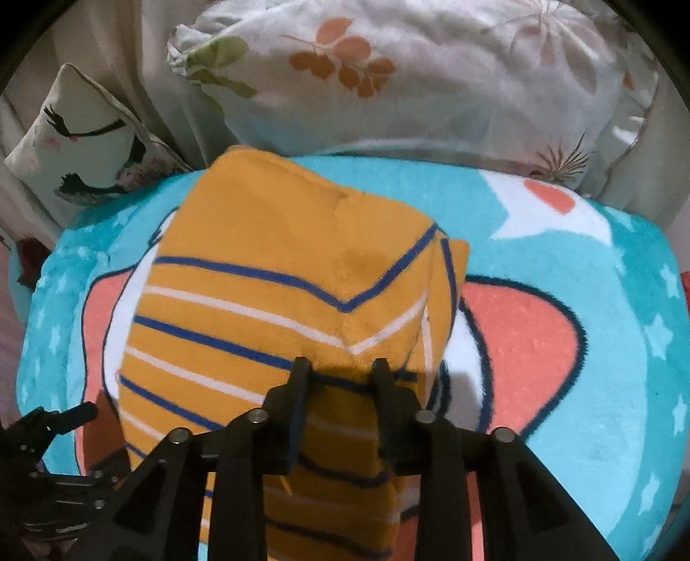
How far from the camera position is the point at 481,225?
0.188m

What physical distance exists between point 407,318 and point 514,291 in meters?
0.099

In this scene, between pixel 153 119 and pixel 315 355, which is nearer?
pixel 315 355

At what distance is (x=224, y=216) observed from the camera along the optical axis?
0.163 metres

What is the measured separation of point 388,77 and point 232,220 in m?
0.161

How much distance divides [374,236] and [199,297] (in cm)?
10.4

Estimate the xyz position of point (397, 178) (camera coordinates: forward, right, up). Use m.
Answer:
(0.221, 0.052, 0.108)

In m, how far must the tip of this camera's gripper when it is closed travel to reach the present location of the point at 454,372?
0.071

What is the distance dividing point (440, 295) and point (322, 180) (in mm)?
113

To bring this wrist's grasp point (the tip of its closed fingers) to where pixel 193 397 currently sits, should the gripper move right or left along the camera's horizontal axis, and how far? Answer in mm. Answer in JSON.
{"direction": "left", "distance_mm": 75}

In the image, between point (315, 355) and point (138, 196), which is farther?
point (138, 196)

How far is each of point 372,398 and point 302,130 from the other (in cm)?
24.6

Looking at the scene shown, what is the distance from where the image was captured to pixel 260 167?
0.614 feet

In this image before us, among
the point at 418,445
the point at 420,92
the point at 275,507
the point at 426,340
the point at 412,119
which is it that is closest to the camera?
the point at 418,445

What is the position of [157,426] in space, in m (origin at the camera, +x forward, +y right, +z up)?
(0.106, -0.100, -0.071)

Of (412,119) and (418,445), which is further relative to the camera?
(412,119)

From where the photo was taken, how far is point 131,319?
20.1cm

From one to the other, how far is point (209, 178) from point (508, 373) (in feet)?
0.889

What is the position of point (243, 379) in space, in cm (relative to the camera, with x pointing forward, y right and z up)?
(11.4, -4.6, -3.9)

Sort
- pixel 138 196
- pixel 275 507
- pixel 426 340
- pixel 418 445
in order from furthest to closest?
pixel 138 196, pixel 426 340, pixel 275 507, pixel 418 445

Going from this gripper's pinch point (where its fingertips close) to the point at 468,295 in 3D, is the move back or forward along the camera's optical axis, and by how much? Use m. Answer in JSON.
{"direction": "forward", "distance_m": 0.037}

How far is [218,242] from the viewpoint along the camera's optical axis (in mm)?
151

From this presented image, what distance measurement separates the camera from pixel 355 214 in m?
0.154

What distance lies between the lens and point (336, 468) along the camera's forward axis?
0.327 ft

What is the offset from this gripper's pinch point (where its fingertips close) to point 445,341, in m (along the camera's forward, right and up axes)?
(0.013, 0.059, 0.011)

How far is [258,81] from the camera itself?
0.559 ft

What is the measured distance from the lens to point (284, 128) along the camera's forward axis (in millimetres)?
229
